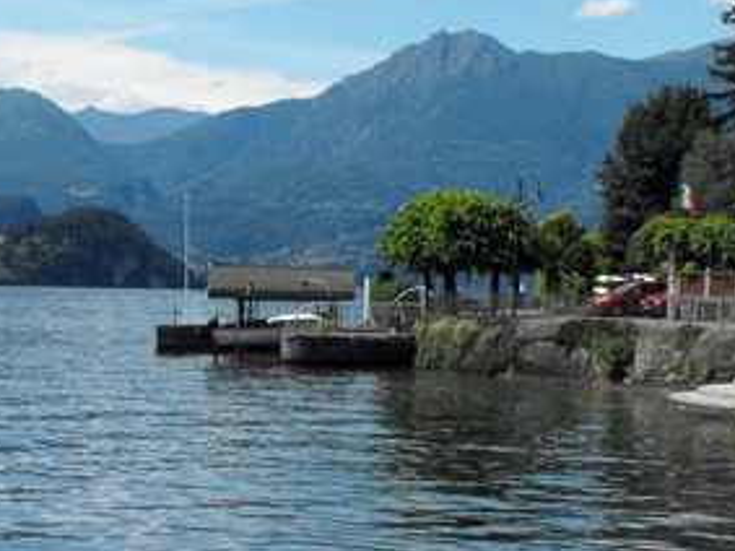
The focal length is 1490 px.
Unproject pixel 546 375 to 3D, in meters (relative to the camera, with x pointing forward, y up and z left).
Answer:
(59.69, -3.94, -7.01)

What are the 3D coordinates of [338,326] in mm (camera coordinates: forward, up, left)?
(72954, -2465, 1435)

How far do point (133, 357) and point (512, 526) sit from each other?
186 ft

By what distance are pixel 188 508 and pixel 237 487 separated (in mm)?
2894

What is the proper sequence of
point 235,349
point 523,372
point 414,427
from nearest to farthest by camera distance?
point 414,427, point 523,372, point 235,349

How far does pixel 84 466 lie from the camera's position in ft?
99.3

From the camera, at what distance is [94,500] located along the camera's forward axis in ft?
83.0

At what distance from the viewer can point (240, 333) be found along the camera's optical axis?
7631cm

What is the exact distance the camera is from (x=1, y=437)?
118ft

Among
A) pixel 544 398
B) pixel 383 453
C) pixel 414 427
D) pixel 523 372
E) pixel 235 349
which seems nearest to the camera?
pixel 383 453

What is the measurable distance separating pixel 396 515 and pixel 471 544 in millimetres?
2724

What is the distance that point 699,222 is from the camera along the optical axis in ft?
225

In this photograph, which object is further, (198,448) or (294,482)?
(198,448)

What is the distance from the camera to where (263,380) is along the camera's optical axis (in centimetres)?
5943

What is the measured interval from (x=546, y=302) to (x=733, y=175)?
1886 cm

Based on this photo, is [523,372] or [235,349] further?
[235,349]

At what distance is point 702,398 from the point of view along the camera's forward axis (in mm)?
44988

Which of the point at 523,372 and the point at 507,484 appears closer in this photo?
the point at 507,484

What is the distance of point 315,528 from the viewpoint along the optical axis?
22793 mm

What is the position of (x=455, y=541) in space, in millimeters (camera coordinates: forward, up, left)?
(21939, -3873, -1267)

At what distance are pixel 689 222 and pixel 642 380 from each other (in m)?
17.1

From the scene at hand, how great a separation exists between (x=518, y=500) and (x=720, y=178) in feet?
190

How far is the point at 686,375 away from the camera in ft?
171
